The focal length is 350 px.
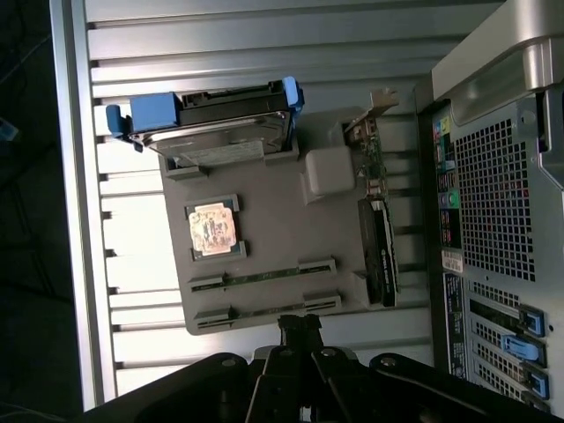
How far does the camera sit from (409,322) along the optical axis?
0.362 meters

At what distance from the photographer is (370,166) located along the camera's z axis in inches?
11.54

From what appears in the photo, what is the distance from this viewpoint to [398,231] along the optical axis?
0.363 metres

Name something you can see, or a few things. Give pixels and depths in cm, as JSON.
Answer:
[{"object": "upright card", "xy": [378, 252], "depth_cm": 28.5}, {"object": "square silver CPU", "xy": [211, 228], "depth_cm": 34.1}]

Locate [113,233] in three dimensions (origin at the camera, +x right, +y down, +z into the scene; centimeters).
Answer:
(-17.6, 1.8, 36.2)

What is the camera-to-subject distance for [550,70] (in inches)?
7.94

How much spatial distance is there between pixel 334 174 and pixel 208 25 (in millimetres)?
248

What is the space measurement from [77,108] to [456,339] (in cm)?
45.9

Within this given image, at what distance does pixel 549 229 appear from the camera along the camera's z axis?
20.8 centimetres

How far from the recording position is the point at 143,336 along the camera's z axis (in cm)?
36.2

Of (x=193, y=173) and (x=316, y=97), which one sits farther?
(x=316, y=97)

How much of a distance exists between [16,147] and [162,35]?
42.70 inches

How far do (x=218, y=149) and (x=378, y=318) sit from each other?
0.238 m

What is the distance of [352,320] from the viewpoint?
0.361 meters

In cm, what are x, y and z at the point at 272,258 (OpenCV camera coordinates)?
(-0.8, 4.3, 35.4)

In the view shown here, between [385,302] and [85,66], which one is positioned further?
[85,66]

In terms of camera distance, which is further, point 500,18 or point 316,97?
point 316,97

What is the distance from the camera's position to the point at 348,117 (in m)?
0.356
